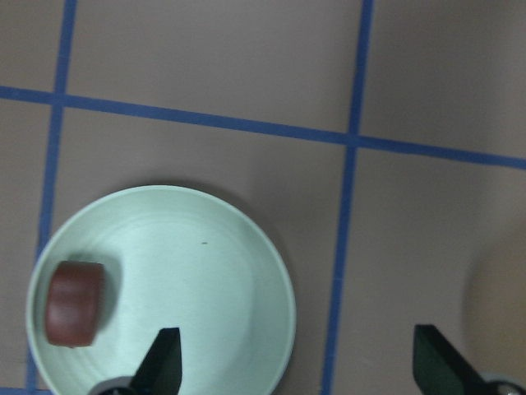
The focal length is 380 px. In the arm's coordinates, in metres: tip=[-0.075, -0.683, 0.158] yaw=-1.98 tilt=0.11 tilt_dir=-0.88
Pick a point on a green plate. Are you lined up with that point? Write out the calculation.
Green plate: at (189, 262)
Where the gripper would land: (272, 270)
Offset right in the image ≈ -0.067 m
Offset up in the image ≈ 0.005 m
Image right, in the arm's axes = (cos(yaw), sin(yaw)) = (cos(-1.98), sin(-1.98)) = (-0.398, -0.917)
Image up, in the arm's axes = (-sin(yaw), cos(yaw)) = (0.917, -0.398)
Move = offset right · image right + offset up · image up = -0.067 · (-0.398, -0.917) + 0.005 · (0.917, -0.398) = (0.031, 0.059) m
Target = tip + move = (-0.075, -0.683) + (0.031, 0.059) = (-0.044, -0.624) m
Length of the move = √(0.031² + 0.059²) = 0.067 m
Lined up (within 0.02 m)? 0.067 ≥ 0.02, so no
